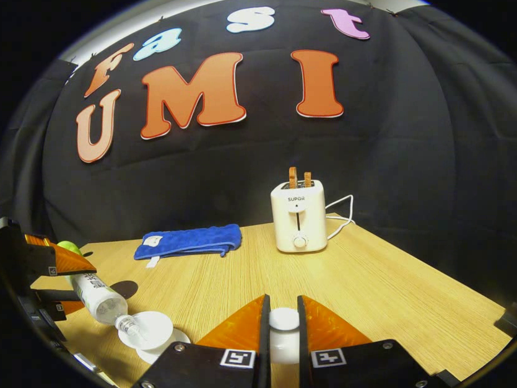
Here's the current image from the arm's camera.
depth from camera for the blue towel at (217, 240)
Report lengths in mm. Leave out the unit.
543
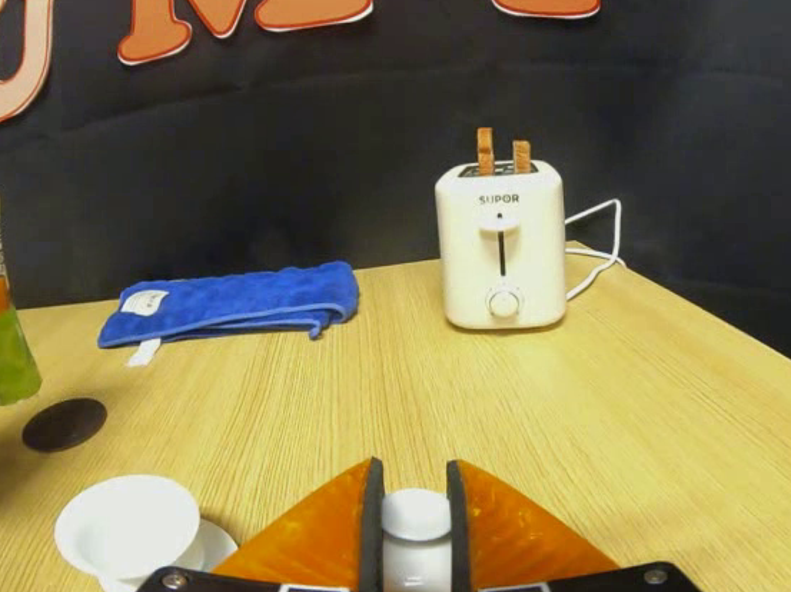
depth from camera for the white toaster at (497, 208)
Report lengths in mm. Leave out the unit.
406
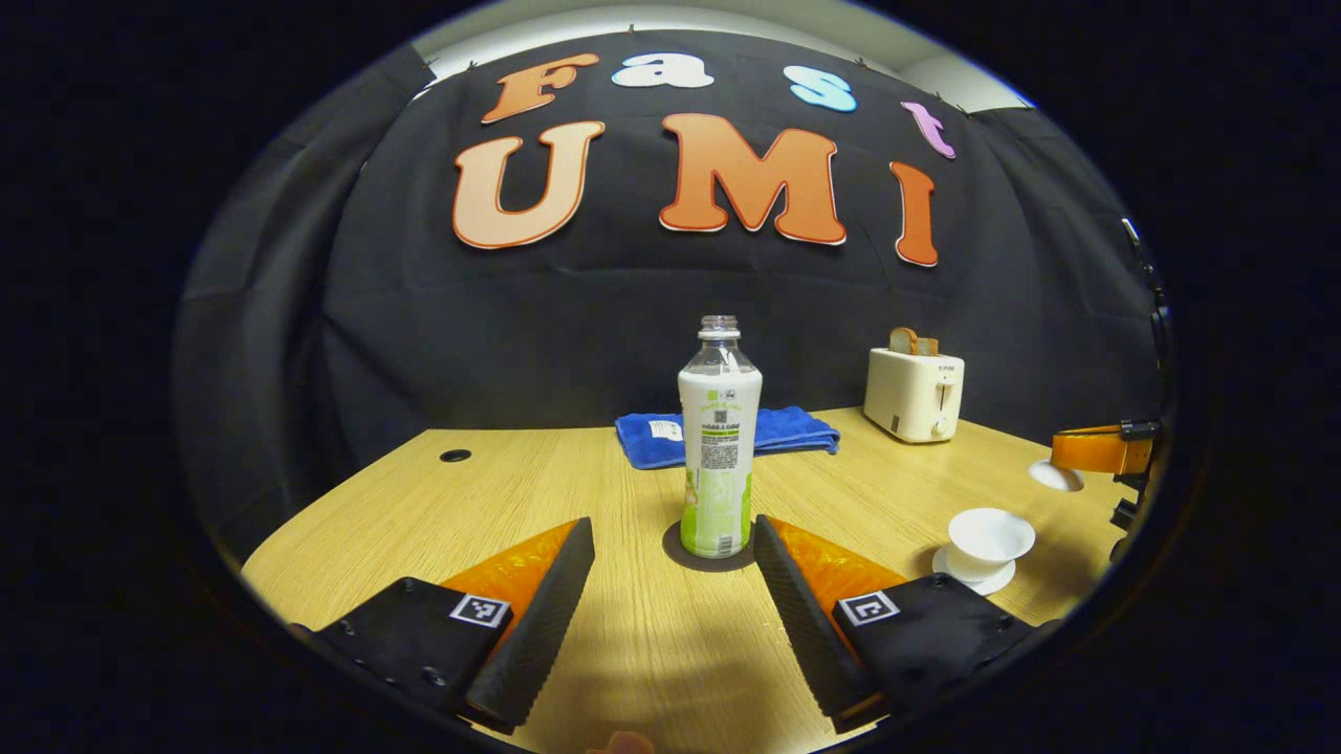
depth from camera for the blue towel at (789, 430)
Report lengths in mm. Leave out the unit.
526
